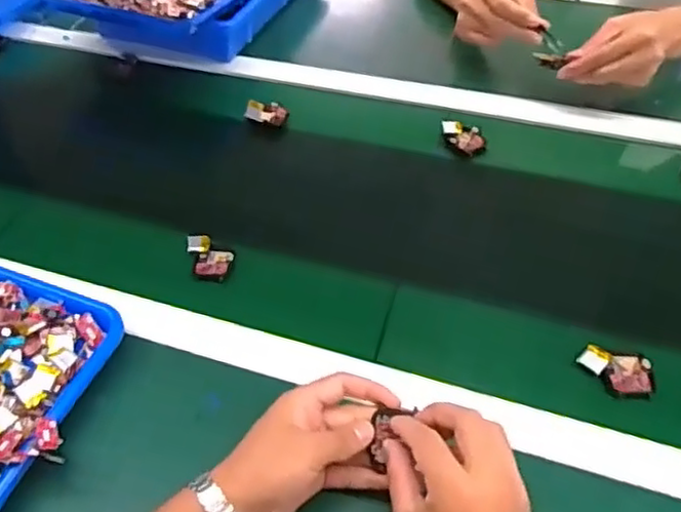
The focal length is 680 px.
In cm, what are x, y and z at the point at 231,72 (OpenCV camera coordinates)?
(-14.1, -23.4, 86.0)

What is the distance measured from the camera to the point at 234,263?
0.65 m

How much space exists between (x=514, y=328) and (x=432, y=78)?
0.61m

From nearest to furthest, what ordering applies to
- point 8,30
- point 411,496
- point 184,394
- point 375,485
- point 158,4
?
point 411,496 < point 375,485 < point 184,394 < point 158,4 < point 8,30

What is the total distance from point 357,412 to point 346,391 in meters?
0.02

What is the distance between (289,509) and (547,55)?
2.028 feet

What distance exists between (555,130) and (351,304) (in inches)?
13.70

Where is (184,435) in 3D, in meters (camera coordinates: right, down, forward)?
(-0.135, 0.154, 0.570)

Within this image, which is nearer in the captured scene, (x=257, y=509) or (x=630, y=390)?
(x=257, y=509)

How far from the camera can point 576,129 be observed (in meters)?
0.80

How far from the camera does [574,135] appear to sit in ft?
2.64

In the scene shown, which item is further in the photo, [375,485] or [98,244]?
[98,244]

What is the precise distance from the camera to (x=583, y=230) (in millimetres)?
827

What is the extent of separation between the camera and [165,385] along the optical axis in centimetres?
56.0

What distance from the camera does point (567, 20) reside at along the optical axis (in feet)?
3.58

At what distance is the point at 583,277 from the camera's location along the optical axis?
32.95 inches

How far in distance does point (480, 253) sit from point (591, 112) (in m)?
0.20

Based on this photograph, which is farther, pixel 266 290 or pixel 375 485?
pixel 266 290

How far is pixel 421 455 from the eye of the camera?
426 mm

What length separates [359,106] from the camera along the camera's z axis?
32.61 inches

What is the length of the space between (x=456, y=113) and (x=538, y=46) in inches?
5.21

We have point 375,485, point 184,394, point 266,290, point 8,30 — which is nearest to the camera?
point 375,485

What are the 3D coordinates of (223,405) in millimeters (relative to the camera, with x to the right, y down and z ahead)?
(-104, 131, 587)
